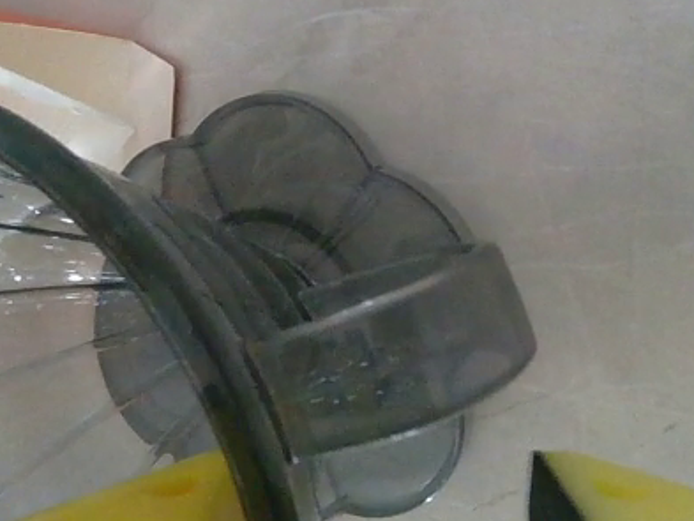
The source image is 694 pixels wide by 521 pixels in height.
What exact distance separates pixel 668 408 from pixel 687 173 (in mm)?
44

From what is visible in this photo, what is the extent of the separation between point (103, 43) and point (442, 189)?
0.288ft

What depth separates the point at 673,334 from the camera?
123 millimetres

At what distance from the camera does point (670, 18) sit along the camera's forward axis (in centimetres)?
11.1

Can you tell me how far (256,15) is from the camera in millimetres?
148

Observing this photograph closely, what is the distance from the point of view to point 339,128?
14.3 cm

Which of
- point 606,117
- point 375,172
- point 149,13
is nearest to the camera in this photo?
point 606,117

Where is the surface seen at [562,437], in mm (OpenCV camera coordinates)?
(43, 35, 137)

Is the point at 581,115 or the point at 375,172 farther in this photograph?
the point at 375,172

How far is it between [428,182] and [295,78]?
3.7cm

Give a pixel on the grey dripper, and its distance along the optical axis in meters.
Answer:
(286, 195), 0.151 meters

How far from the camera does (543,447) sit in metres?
0.140

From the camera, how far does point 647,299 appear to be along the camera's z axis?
0.123 metres

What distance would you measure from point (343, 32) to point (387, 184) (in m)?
0.032

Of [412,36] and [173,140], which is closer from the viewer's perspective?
[412,36]

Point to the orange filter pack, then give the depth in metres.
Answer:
(4, 45), 0.146 metres

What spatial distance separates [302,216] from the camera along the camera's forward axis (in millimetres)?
150

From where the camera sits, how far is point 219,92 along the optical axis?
0.157 meters

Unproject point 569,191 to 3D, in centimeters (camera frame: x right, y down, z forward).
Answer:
(4.1, -1.3, 12.6)

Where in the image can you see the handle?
[392,345]
